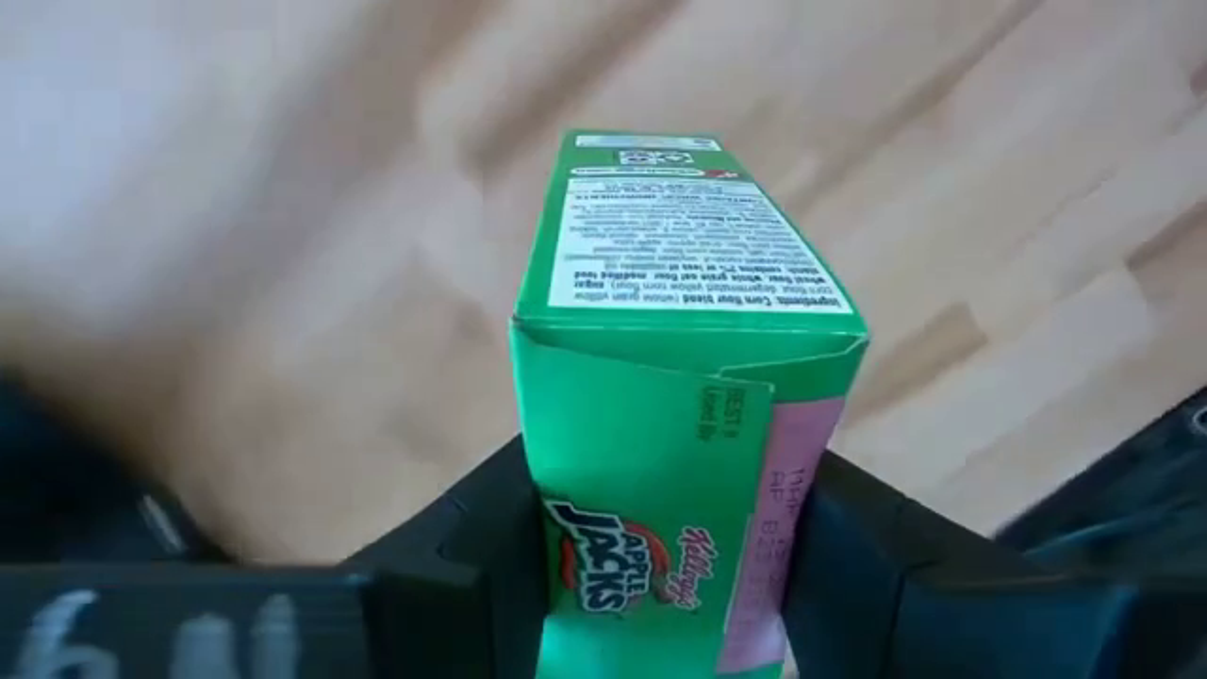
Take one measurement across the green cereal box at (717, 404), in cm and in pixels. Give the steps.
Physical size ≈ 3.7 cm
Endpoints: (519, 404), (842, 404)
Apparent size = 842 - 519 = 323 px
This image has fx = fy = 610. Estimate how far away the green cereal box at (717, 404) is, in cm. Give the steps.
Distance = focal length * physical size / apparent size = 610 * 3.7 / 323 = 7.0 cm
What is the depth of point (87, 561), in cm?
26.5
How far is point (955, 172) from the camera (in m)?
0.264
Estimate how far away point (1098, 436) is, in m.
0.315
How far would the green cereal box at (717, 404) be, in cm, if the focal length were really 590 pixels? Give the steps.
Distance = focal length * physical size / apparent size = 590 * 3.7 / 323 = 6.8 cm
